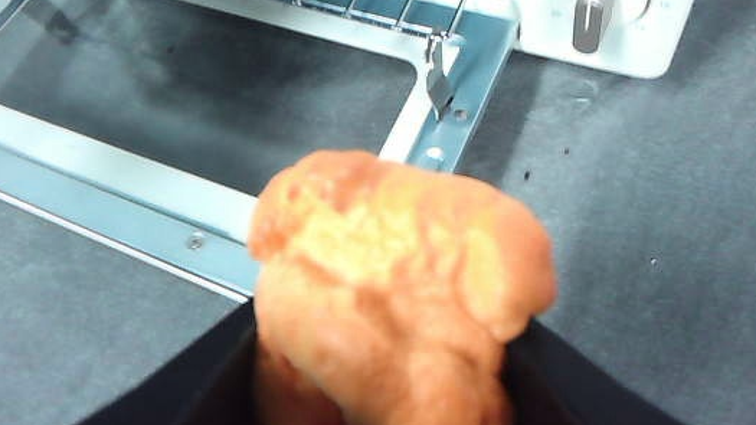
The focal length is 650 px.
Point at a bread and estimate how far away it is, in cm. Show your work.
Position in the image: (399, 300)
Opposite edges: (257, 324), (517, 335)
Span in pixels = √((517 − 257)² + (335 − 324)²) = 260 px
Actual span ≈ 4.1 cm
Distance from the camera = focal length × actual span / span in pixels = 650 × 4.1 / 260 = 10.2 cm
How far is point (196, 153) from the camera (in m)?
0.346
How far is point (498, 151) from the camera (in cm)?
31.5
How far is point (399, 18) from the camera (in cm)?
32.5
